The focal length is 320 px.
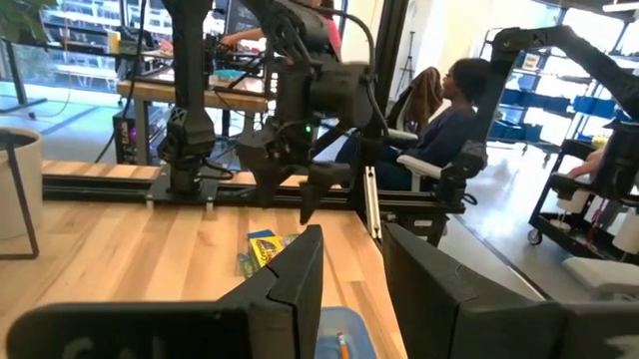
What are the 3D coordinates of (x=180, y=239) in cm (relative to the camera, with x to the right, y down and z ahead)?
(-23.7, 9.5, 53.6)

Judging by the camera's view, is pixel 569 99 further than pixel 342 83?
Yes

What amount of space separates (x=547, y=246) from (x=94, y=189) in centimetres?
305.7

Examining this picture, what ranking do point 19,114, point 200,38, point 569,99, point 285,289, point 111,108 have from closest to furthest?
point 285,289 → point 200,38 → point 19,114 → point 111,108 → point 569,99

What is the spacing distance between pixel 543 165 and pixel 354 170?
4917mm

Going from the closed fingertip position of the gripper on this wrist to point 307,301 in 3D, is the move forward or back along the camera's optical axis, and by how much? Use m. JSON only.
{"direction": "back", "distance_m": 0.040}

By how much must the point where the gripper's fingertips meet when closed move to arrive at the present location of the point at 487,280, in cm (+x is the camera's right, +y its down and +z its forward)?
(2.4, 0.1, -4.3)

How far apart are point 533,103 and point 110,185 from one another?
5163 mm

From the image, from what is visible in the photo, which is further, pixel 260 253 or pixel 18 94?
pixel 18 94

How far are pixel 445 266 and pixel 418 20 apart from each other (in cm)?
437.3

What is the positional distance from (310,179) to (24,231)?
0.44m

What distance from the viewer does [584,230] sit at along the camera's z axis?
245.5 cm

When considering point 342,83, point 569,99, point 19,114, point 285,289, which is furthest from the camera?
point 569,99

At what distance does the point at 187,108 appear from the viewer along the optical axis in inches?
22.39

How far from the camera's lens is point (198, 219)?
599 mm

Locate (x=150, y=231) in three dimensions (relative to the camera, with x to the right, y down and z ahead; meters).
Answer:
(-0.292, 0.083, 0.544)

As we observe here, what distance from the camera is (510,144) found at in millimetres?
4701

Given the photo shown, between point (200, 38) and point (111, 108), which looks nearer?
point (200, 38)

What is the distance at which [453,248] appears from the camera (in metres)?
2.35

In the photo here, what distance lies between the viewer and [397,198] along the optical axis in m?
0.79

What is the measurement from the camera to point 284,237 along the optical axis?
1.757 feet

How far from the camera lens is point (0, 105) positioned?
341.9cm

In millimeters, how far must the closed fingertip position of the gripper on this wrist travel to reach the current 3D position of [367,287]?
416

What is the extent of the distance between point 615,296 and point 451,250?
1.63 metres

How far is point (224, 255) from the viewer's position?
1.687 feet

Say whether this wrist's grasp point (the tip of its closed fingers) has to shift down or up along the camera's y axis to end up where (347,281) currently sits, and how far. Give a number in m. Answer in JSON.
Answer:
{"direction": "down", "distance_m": 0.134}

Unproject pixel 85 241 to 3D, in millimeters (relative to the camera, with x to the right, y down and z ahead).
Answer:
(-367, 91, 494)
